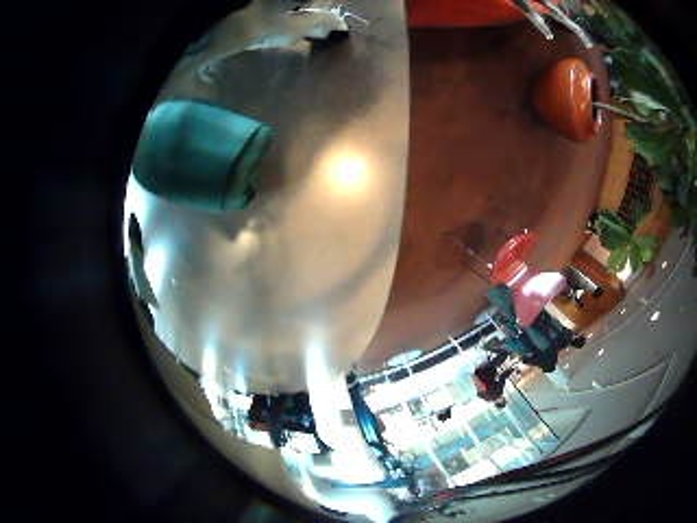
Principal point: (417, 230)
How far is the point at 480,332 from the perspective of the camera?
2786 mm

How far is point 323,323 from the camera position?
109mm

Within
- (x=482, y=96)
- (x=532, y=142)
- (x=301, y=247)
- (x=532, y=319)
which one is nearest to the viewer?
(x=301, y=247)

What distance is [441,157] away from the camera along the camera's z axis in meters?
0.873

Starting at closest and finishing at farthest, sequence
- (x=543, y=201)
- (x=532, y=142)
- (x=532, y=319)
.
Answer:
(x=532, y=319), (x=532, y=142), (x=543, y=201)

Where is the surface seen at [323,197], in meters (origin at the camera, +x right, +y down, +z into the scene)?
(-0.044, -0.015, 0.069)

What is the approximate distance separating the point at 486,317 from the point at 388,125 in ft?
11.385

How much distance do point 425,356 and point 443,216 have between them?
286.7 centimetres

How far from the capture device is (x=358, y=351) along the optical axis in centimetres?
15.4

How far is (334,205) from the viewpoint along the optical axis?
7.3 cm

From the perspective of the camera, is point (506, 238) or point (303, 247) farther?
point (506, 238)

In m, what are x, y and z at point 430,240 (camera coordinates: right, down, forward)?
(0.084, 0.076, 1.167)

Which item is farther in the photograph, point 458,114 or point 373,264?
point 458,114

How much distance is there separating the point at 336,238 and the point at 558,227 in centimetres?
323.8

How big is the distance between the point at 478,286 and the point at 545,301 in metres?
1.077

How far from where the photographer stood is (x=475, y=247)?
142.7 cm

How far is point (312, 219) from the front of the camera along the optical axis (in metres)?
0.071

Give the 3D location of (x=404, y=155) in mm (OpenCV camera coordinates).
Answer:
(-7, -36, 75)

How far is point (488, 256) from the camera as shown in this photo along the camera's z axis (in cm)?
161.1

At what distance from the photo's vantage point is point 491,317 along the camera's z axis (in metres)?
2.760

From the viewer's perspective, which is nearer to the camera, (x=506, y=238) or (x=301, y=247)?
(x=301, y=247)

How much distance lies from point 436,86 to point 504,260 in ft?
3.588

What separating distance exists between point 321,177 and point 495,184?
128.9 cm
